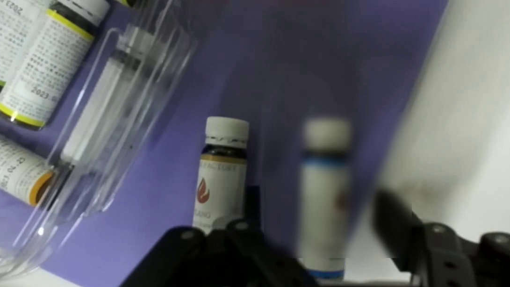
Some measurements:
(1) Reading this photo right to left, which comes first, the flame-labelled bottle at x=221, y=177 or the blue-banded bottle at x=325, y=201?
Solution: the blue-banded bottle
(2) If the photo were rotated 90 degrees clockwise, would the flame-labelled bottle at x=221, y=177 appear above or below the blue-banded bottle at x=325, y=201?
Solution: above
